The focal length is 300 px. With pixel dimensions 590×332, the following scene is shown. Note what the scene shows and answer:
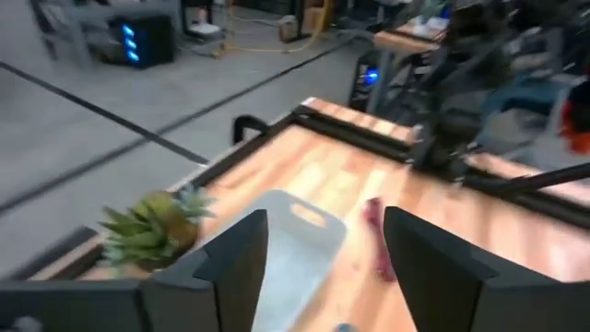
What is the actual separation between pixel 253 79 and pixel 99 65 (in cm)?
160.5

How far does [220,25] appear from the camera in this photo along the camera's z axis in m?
4.417

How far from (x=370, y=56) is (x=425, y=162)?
2.265 m

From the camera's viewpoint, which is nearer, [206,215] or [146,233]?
[146,233]

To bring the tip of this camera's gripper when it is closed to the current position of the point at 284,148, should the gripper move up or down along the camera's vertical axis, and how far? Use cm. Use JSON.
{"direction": "up", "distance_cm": 6.5}

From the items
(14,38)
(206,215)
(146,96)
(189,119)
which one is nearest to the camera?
(206,215)

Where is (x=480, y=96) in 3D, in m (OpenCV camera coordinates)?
(0.230, -0.091, 0.372)

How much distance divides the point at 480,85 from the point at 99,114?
2624 mm

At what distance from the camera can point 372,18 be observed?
423.7 centimetres

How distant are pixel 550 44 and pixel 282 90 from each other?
9.282ft

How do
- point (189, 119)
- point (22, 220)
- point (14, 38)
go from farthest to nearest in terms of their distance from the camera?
point (14, 38) → point (189, 119) → point (22, 220)

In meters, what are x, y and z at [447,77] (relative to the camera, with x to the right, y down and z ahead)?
(0.199, -0.122, 0.394)

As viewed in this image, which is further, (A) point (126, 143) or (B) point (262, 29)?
(B) point (262, 29)

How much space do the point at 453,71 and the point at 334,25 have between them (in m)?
4.727

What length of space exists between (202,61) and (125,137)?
175.2 centimetres

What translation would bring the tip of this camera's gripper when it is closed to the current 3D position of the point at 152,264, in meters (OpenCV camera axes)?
(-0.186, 0.096, 0.249)

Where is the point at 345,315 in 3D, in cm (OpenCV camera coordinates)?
(6.2, 19.2, 38.8)

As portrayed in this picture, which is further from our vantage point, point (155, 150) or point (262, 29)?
point (262, 29)

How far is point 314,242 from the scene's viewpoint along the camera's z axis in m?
0.460

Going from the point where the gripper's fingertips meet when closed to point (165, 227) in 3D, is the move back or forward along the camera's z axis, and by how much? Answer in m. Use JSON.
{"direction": "forward", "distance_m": 0.245}

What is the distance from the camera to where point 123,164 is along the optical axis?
1841mm

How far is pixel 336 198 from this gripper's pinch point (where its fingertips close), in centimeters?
46.8

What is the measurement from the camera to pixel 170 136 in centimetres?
214.9

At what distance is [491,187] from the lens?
62.4 centimetres

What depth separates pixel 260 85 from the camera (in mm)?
3107

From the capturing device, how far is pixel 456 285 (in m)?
0.064

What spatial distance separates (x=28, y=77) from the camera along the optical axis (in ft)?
8.805
